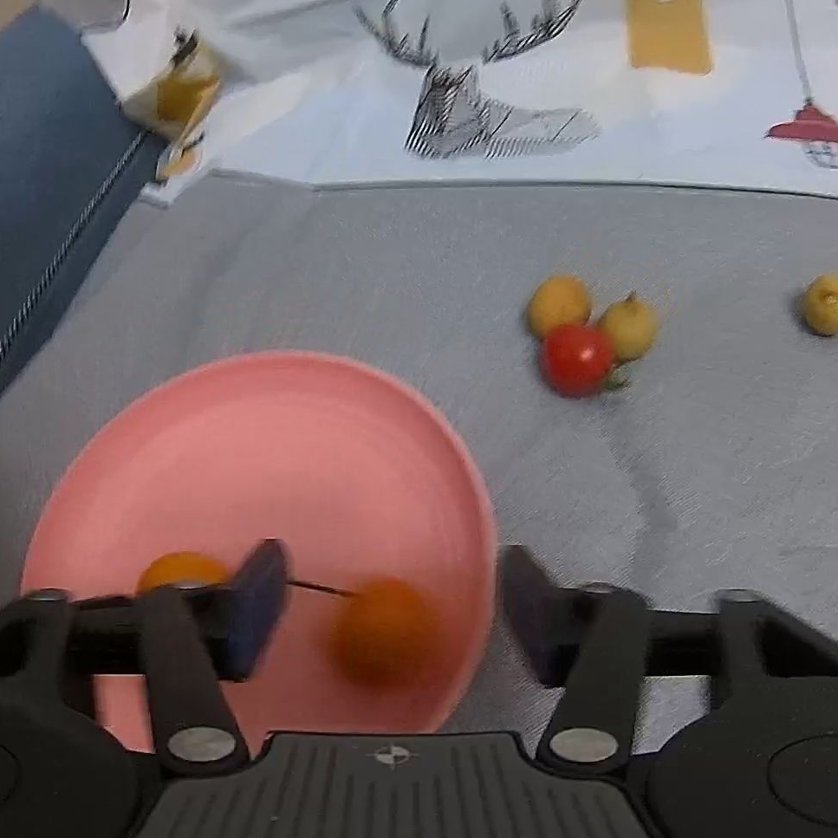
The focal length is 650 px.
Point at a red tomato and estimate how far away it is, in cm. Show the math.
Location: (576, 360)
Edges: (539, 364), (613, 356)
Span in pixels = sqrt((613 - 539)^2 + (364 - 356)^2) = 74 px
Physical span ≈ 3.2 cm
Depth = focal length * physical span / span in pixels = 650 * 3.2 / 74 = 28.1 cm
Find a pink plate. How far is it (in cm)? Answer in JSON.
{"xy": [262, 449], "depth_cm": 28.2}
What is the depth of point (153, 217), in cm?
43.0
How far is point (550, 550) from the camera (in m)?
0.234
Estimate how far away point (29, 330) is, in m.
0.366
